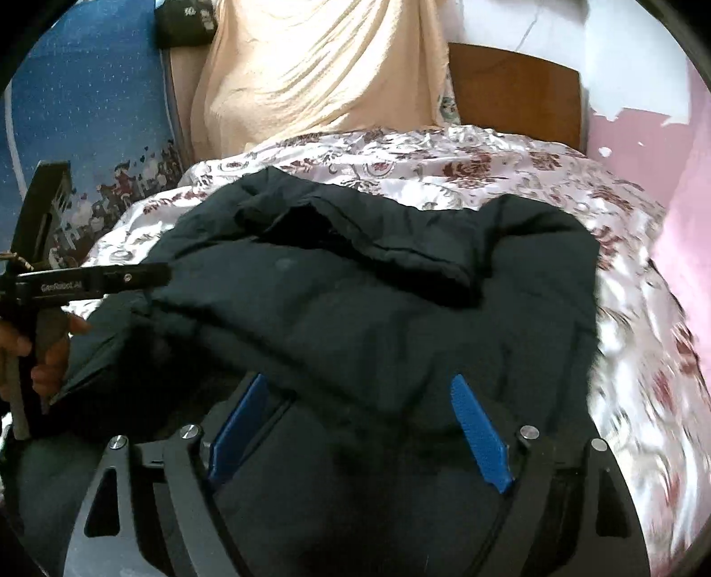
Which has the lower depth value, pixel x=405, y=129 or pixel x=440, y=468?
Pixel x=405, y=129 and pixel x=440, y=468 differ in depth, and the closer of them is pixel x=440, y=468.
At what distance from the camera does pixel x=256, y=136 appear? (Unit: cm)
In this image, the depth of pixel x=256, y=136 is roughly 96.3 centimeters.
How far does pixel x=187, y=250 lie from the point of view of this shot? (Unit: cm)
Pixel x=187, y=250 sits 27.2 centimeters from the camera.
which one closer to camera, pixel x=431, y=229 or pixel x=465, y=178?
Of pixel x=465, y=178 and pixel x=431, y=229, the one nearer the lens is pixel x=431, y=229.
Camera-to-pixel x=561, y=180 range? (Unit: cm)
The distance between the lens and pixel x=561, y=180 is 54.2 centimeters.
